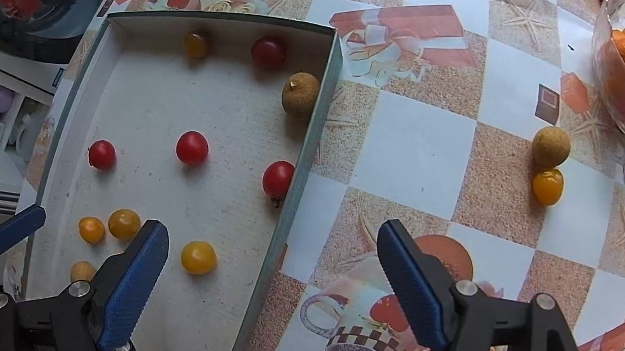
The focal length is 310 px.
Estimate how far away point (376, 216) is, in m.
0.170
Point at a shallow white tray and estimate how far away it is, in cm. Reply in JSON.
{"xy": [309, 141], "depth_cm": 16.2}
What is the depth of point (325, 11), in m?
0.211
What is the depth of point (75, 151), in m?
0.247
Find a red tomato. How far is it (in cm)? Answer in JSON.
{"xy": [278, 179], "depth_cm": 17.2}
